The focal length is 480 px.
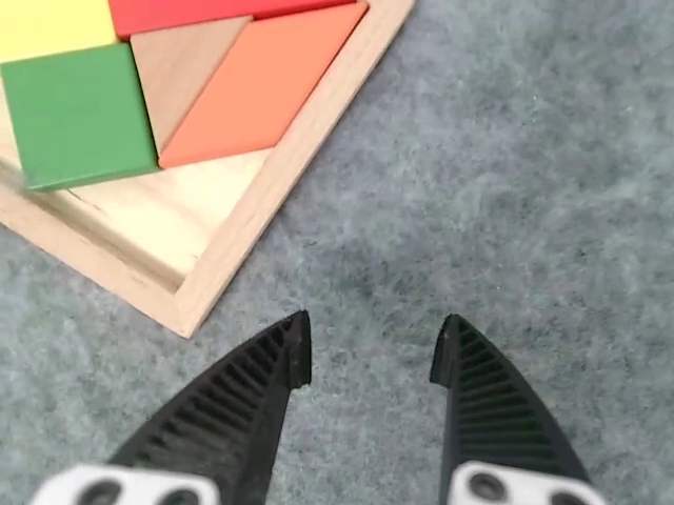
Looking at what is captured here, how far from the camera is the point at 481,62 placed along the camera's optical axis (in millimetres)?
151

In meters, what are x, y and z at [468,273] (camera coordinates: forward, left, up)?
(0.154, -0.044, -0.008)

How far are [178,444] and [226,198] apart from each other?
0.082 m

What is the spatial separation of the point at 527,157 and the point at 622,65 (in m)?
0.042

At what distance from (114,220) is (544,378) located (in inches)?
5.71

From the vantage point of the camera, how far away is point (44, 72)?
134mm

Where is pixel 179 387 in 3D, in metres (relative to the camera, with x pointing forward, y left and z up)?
(0.151, 0.048, -0.044)

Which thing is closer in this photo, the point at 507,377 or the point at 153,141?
the point at 507,377

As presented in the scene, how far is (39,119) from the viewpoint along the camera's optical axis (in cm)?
13.4

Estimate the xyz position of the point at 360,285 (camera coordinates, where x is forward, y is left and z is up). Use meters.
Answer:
(0.153, -0.009, -0.012)

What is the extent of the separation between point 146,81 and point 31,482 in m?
0.129

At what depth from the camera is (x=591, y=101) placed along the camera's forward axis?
0.153 meters

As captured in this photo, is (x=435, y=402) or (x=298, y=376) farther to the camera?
(x=435, y=402)

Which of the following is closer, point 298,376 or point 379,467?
point 298,376

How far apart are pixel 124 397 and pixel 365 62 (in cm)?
12.6

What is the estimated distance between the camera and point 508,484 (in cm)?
7.3

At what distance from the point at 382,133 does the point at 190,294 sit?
7.7cm

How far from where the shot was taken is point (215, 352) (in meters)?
0.151

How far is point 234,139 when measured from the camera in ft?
0.457

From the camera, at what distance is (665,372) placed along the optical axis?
0.159 metres

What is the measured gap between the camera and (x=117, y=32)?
0.441 ft
